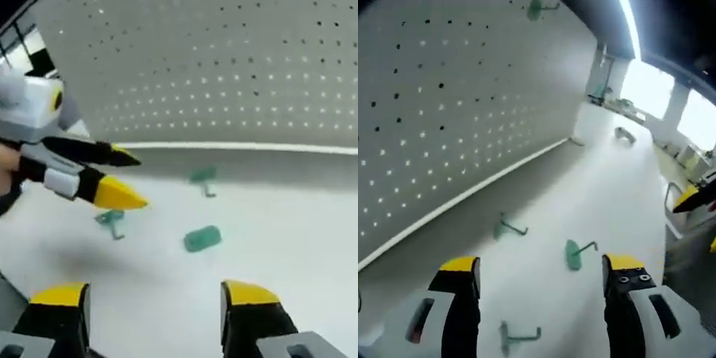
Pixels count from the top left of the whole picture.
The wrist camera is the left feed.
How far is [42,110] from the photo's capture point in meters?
0.185

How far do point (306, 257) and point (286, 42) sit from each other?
0.860 ft

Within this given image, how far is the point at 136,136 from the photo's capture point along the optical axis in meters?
0.459

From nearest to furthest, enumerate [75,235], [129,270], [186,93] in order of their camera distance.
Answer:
[129,270] < [75,235] < [186,93]

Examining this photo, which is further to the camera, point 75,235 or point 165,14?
point 75,235

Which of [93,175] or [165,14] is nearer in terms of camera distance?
[93,175]

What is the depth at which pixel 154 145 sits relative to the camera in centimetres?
45.9

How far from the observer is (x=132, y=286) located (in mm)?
246

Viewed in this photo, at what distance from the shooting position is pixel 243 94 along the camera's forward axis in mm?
320

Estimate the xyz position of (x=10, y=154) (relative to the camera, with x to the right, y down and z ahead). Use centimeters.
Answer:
(-16.1, -2.4, 17.9)

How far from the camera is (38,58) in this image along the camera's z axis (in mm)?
2246

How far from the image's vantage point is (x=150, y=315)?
0.701 feet

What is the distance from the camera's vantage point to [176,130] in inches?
16.29

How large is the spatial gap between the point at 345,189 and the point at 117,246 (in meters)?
0.328

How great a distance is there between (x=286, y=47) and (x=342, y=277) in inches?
11.16

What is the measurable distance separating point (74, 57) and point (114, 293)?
0.404 meters

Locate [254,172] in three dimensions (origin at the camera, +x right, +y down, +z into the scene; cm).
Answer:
(11.5, -0.9, 33.8)
